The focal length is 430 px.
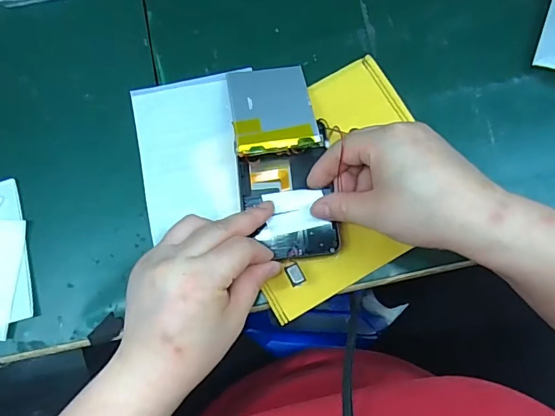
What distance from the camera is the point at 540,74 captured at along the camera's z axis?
355 mm

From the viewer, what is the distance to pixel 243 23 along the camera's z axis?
14.43 inches

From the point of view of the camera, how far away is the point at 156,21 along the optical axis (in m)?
0.368

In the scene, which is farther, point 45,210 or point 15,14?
point 15,14

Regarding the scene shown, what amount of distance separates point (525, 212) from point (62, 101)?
0.352 metres

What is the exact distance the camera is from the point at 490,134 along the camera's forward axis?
0.349 metres

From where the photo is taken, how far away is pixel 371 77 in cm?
35.4

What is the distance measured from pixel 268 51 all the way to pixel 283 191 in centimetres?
12.3

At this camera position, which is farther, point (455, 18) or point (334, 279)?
point (455, 18)

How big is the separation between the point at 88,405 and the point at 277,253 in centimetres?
15.8

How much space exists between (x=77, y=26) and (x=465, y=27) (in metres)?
0.331

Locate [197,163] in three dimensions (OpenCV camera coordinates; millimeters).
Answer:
(-62, -35, 336)

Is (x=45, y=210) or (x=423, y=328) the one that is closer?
(x=45, y=210)

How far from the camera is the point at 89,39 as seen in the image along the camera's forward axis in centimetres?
36.7

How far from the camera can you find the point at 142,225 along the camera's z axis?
33.5 centimetres

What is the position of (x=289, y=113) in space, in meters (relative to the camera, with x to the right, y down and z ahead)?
(0.009, -0.072, 0.329)

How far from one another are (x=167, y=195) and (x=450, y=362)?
38.4 centimetres

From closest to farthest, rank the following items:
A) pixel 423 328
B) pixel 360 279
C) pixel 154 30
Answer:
pixel 360 279
pixel 154 30
pixel 423 328

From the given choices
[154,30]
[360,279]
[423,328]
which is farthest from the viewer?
[423,328]

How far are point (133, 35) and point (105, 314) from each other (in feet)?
0.759

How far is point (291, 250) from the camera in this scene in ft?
1.042

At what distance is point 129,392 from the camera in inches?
10.31

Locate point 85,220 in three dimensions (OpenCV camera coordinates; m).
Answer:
(-0.150, 0.010, 0.337)
